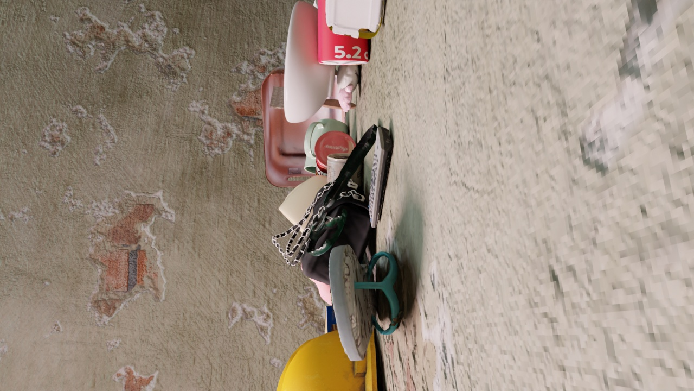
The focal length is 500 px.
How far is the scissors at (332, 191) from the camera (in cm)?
52.5
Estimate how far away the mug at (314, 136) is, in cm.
99.2
